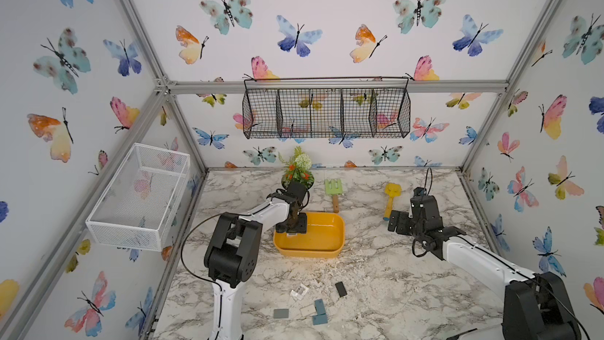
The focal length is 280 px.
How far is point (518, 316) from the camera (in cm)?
44.0
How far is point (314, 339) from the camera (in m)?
0.80
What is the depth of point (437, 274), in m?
0.93
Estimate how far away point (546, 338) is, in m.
0.43
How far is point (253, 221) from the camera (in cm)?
58.3
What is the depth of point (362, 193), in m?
1.15
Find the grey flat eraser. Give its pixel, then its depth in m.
(277, 313), 0.848 m
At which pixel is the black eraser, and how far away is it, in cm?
(339, 285), 89.7 cm
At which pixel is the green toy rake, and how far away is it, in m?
(333, 187), 1.171 m
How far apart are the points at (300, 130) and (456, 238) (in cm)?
72.4
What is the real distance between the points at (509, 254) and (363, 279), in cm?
55.5
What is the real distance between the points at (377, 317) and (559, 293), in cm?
49.5
